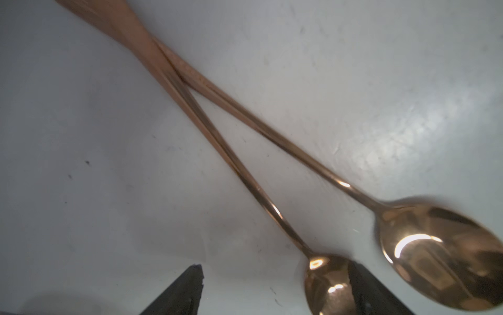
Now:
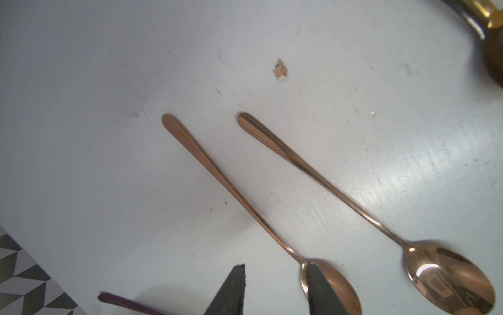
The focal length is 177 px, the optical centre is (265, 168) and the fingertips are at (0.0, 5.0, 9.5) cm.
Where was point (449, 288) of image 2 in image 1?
[448, 272]
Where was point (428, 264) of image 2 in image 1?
[414, 235]
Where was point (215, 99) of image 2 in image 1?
out of view
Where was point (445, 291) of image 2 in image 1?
[441, 279]
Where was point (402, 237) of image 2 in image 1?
[374, 196]
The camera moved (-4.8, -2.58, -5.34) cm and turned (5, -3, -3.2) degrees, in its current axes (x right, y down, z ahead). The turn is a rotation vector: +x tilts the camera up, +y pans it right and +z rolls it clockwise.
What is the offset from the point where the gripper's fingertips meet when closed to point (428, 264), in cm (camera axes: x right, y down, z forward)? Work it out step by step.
Match in image 1: (414, 235)
Lens distortion: small
Without the rotation = (414, 235) rotated by (-5, 3, 3.2) degrees = (432, 267)
Shift in x = 432 - 428 = 4 px, too small to triangulate
Depth by eye ≈ 12.6 cm
Right of the camera ≈ 11.7 cm
Down from the camera ≈ 6.4 cm
Offset = (right, down, depth) - fingertips = (11.7, 6.4, 12.6) - (0.0, 5.0, 9.5) = (11.7, 1.4, 3.1) cm
Between the fingers? no
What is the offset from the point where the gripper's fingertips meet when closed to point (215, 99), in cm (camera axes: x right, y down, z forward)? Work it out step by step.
Match in image 1: out of view, so can't triangulate
Depth by eye ≈ 13.1 cm
Right of the camera ≈ -3.7 cm
Down from the camera ≈ -4.8 cm
Offset = (right, down, depth) - fingertips = (-3.7, -4.8, 13.1) - (0.0, 5.0, 9.5) = (-3.7, -9.8, 3.6) cm
Between the fingers? no
